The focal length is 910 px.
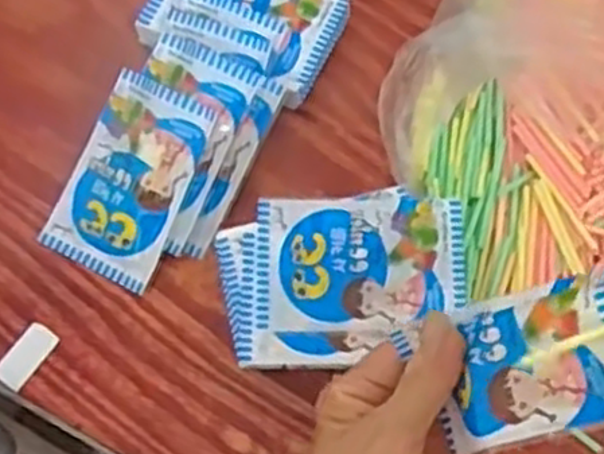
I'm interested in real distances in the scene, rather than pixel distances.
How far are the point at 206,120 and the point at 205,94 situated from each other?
0.044 ft

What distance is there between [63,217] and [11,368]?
82mm

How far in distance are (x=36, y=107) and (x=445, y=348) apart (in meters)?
0.298

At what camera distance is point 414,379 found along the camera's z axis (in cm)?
35.4

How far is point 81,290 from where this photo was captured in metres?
0.490

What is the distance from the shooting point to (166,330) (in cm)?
48.2

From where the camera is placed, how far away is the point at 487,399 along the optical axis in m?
0.337

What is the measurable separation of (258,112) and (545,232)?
166 millimetres

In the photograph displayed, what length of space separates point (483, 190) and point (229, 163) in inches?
5.41

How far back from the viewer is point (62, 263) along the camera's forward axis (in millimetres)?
496

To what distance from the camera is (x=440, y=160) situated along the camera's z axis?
0.489 meters

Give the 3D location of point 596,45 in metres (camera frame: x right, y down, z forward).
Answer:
(0.156, -0.096, 0.465)

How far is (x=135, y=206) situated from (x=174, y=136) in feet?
0.139

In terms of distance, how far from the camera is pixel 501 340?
33.4 cm

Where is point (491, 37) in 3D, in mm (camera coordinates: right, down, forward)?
(95, -95, 446)

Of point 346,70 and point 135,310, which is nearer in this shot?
point 135,310

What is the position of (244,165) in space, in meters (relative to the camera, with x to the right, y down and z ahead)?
(-0.030, -0.034, 0.496)

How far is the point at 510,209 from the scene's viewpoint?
0.478 meters

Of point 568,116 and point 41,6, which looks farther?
point 41,6

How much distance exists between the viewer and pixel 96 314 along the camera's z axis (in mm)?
487

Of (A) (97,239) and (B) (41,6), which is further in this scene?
(B) (41,6)
